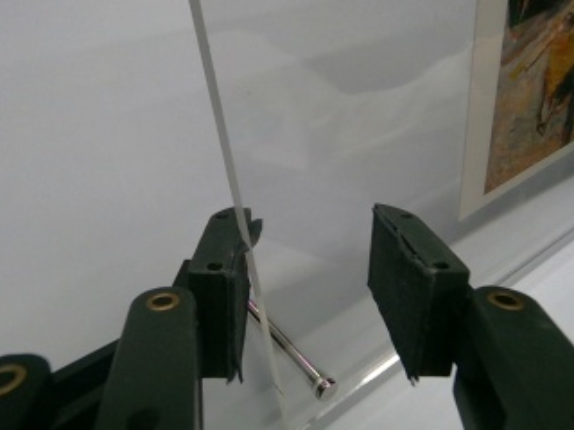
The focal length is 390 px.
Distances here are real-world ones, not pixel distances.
The segment joining the spot at (176, 111) and the spot at (67, 244) has a length of 4.3 inches.
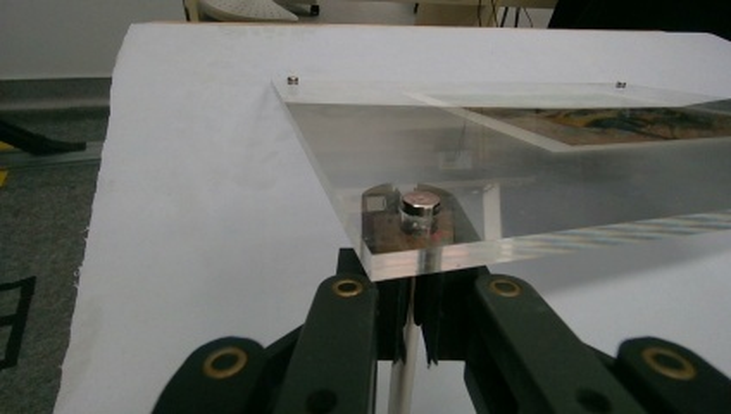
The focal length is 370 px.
The segment joining the spot at (302, 154) and the spot at (150, 225) has a length of 3.6 inches.
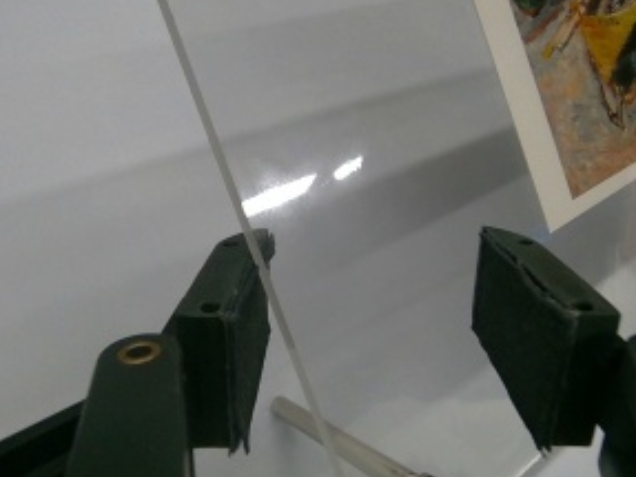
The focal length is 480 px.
The segment joining the spot at (3, 211) and the spot at (63, 178) has a length of 1.0 inches.
